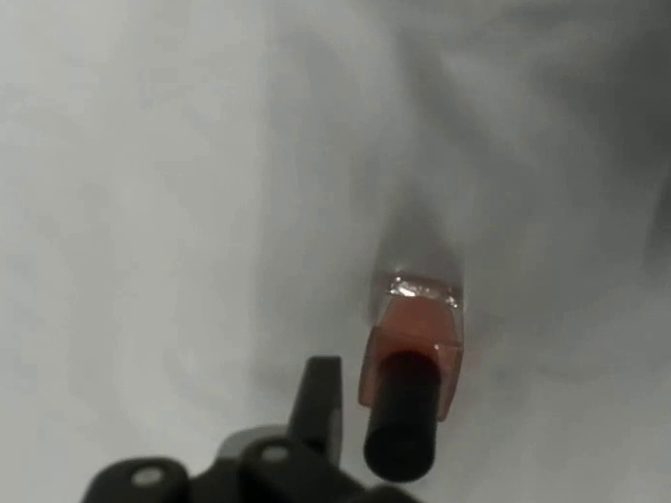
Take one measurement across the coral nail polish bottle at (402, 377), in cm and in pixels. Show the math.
Physical size ≈ 2.7 cm
Edges: (361, 372), (455, 385)
Size in the image = sqrt((455 - 361)^2 + (385 - 372)^2) = 95 px
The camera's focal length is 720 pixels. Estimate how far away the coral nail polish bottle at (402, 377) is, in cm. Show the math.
Distance from the camera = focal length * physical size / size in the image = 720 * 2.7 / 95 = 20.5 cm
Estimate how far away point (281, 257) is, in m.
0.23
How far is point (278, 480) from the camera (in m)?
0.11
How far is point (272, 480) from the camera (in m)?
0.11
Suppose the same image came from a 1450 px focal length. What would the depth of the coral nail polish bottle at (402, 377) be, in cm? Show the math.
Distance from the camera = focal length * physical size / size in the image = 1450 * 2.7 / 95 = 41.2 cm
